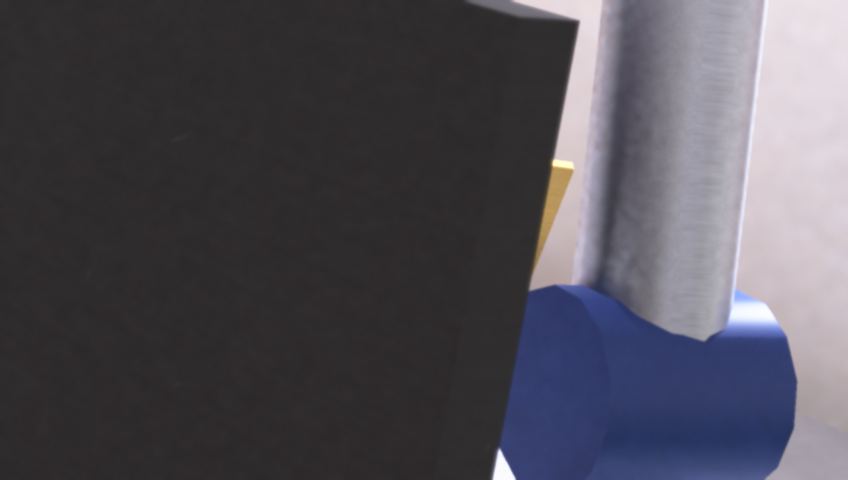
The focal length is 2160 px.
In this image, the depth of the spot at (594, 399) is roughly 82.0 cm.
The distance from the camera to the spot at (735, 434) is 84.6 cm.
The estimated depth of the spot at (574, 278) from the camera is 86.5 cm.
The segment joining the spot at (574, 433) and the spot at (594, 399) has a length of 1.9 cm.
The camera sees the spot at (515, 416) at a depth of 86.7 cm.
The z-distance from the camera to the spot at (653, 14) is 82.8 cm.
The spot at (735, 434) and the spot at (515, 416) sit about 8.8 cm from each other.
